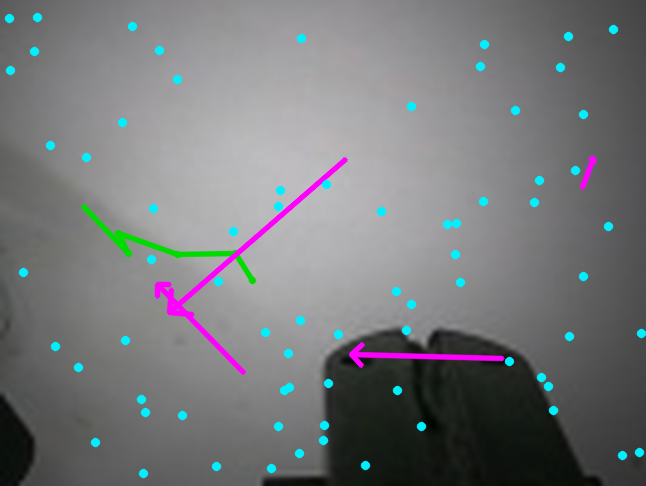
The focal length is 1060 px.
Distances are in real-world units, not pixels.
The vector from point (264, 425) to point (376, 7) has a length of 12.7 cm.
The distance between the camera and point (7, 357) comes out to 23.3 cm.
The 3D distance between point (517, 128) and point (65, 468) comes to 13.3 cm.
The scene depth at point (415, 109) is 26.7 cm.
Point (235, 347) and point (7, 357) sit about 5.1 cm from each other.
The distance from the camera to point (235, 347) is 23.0 cm.
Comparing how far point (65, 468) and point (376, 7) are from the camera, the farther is point (376, 7).
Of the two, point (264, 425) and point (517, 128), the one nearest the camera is point (264, 425).
